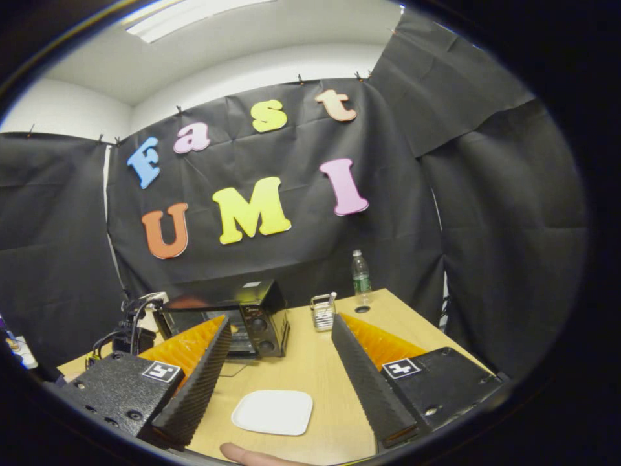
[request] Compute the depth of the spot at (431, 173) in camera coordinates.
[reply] 32.8 in.
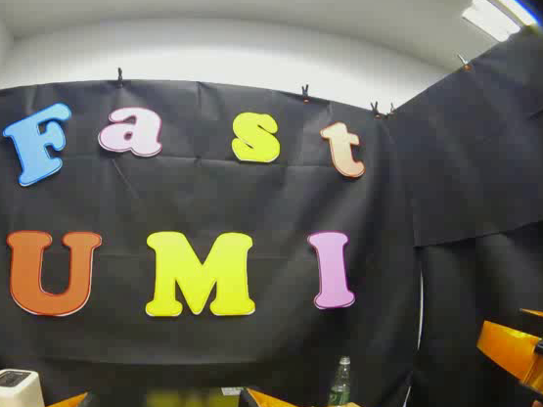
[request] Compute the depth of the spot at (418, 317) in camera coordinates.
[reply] 40.5 in.
